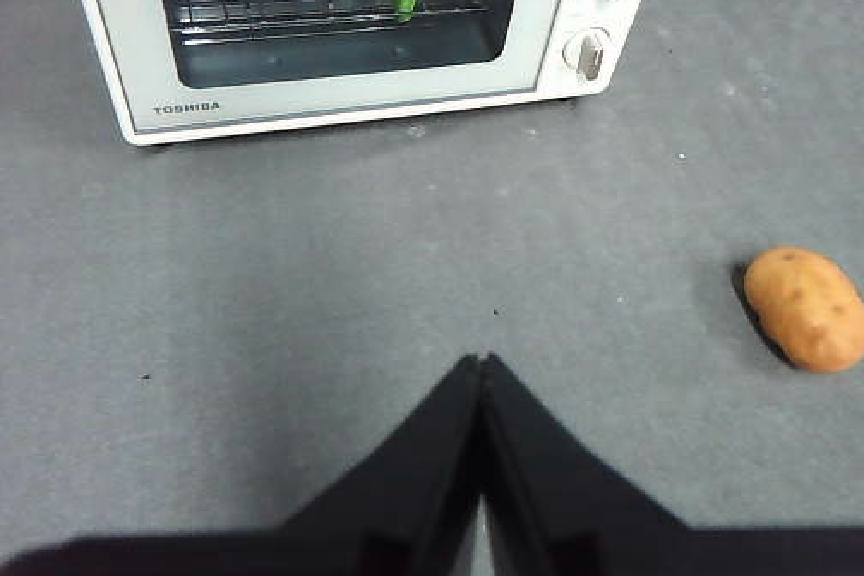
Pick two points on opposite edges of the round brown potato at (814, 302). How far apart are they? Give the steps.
Actual span ~ 6.3 cm
Endpoints: (774, 339), (845, 275)
Span in the image = sqrt((845 - 774)**2 + (339 - 275)**2) = 96 px
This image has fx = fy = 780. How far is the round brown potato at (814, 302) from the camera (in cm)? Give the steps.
Depth = focal length * actual span / span in the image = 780 * 6.3 / 96 = 51.2 cm
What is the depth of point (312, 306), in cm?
50.9
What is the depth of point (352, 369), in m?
0.486
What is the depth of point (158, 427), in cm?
44.9
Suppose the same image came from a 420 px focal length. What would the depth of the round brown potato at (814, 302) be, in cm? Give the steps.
Depth = focal length * actual span / span in the image = 420 * 6.3 / 96 = 27.6 cm
